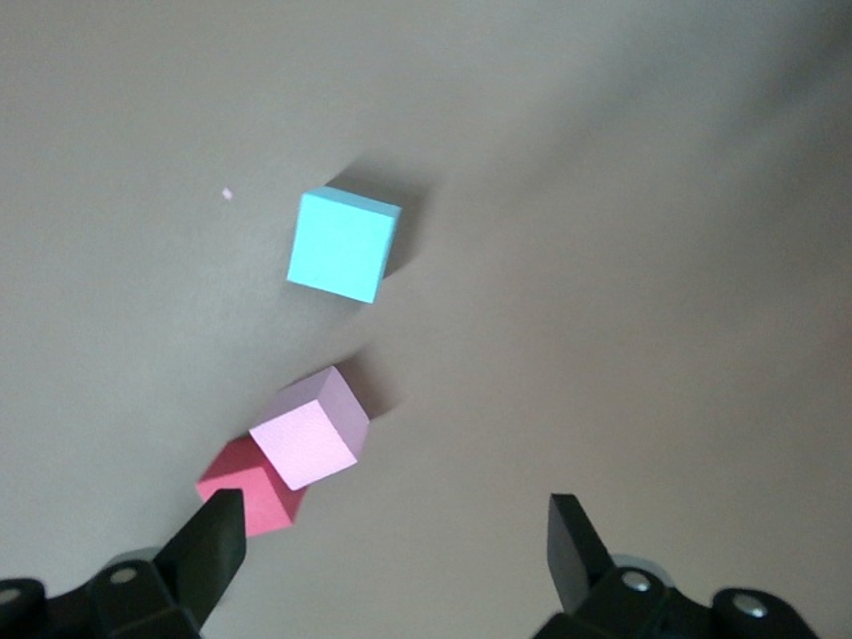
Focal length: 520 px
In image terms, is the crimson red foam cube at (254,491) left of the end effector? yes
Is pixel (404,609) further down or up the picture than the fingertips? down
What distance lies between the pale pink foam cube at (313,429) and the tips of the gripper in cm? 22.7 cm
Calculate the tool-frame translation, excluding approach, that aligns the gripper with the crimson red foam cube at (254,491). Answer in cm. 12.8 cm to the left, 9.0 cm down
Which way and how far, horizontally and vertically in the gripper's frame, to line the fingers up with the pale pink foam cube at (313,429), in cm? 7.5 cm to the left, 3.3 cm down
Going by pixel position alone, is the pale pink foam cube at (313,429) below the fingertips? no
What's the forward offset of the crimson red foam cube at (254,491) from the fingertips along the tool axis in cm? 23.3 cm
